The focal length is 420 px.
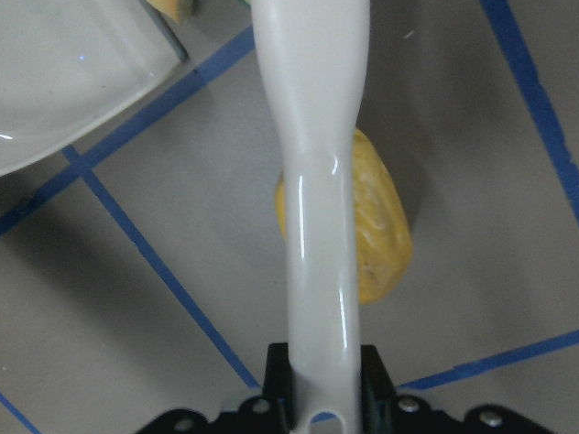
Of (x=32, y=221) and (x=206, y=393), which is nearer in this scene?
(x=32, y=221)

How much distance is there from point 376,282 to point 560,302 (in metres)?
0.122

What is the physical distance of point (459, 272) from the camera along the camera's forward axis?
24.3 cm

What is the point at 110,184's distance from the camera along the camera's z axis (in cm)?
26.4

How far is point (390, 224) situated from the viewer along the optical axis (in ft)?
0.618

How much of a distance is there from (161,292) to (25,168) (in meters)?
0.118

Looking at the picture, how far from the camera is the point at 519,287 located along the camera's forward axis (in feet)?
0.785

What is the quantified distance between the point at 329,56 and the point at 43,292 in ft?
0.946

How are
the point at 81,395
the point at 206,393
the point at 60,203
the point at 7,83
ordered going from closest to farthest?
the point at 7,83 → the point at 60,203 → the point at 206,393 → the point at 81,395

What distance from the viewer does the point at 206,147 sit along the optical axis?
0.791 feet

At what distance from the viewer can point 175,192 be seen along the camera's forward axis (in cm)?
25.7

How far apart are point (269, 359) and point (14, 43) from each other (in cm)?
22.4

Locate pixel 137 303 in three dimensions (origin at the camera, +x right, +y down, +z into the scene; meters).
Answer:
(-0.107, 0.061, 0.301)

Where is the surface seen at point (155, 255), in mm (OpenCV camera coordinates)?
(-89, 26, 281)

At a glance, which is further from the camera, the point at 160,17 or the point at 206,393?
the point at 206,393

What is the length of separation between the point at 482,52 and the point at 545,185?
0.075m

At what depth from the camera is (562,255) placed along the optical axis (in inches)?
8.92

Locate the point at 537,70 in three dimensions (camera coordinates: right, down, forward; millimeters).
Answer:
(114, -67, 193)

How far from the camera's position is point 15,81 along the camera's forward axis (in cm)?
24.4

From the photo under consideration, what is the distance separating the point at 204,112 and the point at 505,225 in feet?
0.571

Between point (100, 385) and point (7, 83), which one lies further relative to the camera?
point (100, 385)

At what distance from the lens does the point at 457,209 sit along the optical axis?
0.746 ft

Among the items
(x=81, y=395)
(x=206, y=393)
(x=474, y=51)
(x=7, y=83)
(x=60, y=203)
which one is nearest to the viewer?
(x=474, y=51)
